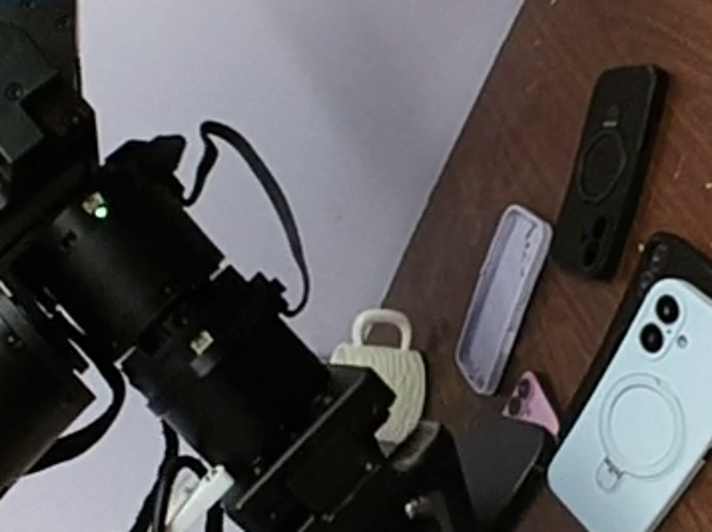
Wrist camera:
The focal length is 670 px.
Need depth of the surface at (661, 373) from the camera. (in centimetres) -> Around 31.3 centimetres.
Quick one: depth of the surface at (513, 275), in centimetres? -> Around 53.4 centimetres.
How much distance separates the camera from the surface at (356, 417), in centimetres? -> Around 20.2 centimetres.
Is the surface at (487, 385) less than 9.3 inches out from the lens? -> No.
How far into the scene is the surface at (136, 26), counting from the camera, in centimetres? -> Around 69.5 centimetres.
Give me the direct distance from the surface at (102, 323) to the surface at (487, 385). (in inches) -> Around 14.7 inches.
